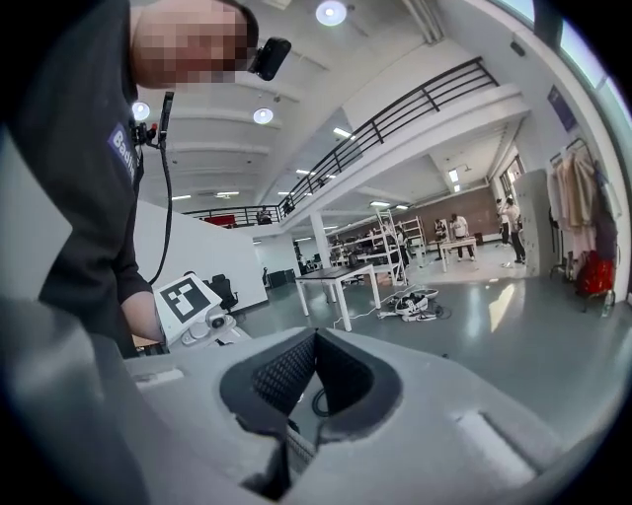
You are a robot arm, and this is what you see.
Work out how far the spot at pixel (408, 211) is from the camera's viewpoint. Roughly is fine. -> 625cm
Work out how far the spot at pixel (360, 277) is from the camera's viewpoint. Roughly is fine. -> 420cm
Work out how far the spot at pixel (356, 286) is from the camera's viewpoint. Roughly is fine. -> 363cm
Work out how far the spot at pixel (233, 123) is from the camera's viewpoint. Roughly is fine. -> 365cm
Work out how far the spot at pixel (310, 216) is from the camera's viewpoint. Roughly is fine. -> 448cm
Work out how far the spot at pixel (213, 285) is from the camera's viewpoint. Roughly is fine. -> 314cm
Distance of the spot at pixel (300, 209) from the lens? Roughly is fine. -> 459cm
